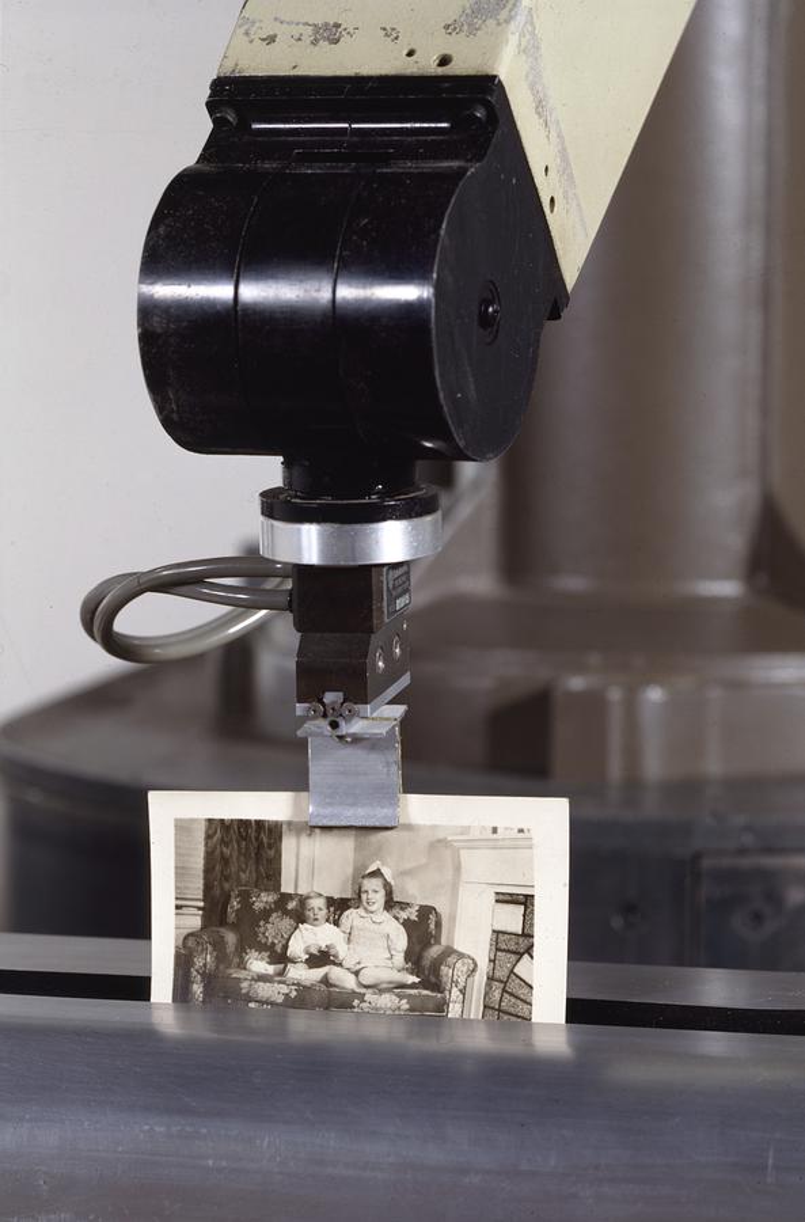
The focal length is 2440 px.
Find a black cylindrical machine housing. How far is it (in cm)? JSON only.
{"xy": [350, 277], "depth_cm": 61.2}
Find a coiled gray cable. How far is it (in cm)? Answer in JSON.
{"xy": [188, 588], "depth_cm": 72.7}
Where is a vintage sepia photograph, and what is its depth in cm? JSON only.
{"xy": [361, 907], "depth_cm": 71.0}
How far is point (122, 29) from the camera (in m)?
0.806
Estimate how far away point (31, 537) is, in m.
0.864
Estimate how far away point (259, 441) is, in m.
0.644
